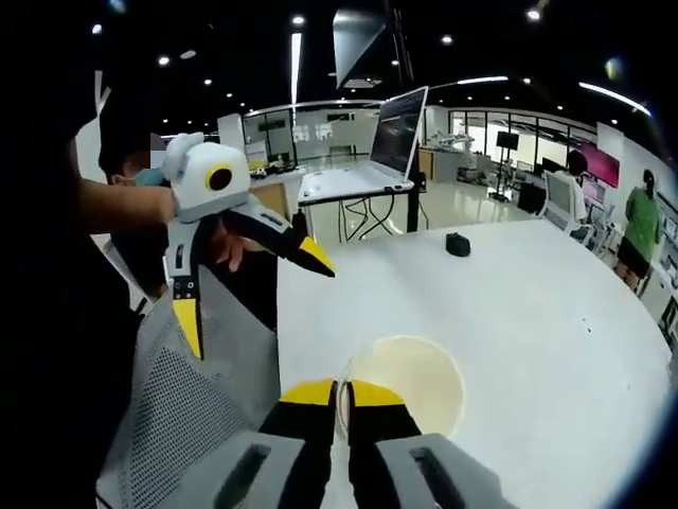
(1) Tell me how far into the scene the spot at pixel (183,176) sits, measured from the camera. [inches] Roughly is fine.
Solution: 6 inches, roughly.
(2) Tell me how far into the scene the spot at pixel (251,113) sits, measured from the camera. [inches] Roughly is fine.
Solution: 184 inches, roughly.
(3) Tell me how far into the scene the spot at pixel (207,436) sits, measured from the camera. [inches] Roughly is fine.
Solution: 6 inches, roughly.
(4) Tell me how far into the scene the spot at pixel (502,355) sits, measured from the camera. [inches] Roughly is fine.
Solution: 10 inches, roughly.
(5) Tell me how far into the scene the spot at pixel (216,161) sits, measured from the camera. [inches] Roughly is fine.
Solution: 6 inches, roughly.
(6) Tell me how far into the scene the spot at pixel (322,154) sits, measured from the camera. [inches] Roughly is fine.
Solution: 214 inches, roughly.
